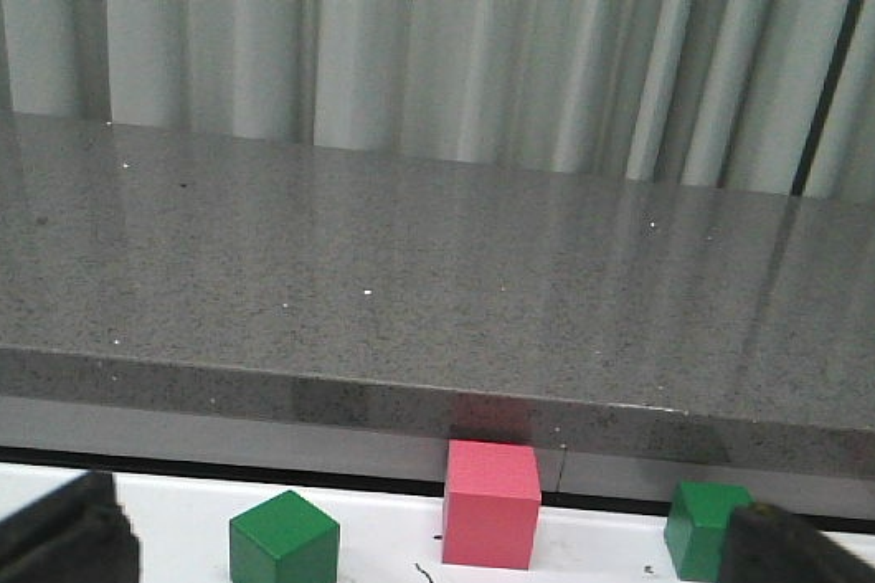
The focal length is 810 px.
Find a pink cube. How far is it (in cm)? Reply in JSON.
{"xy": [494, 478], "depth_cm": 53.0}
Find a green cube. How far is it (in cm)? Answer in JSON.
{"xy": [284, 540], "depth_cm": 47.5}
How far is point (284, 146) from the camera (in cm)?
108.4
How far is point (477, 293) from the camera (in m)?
0.71
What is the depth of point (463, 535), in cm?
53.0
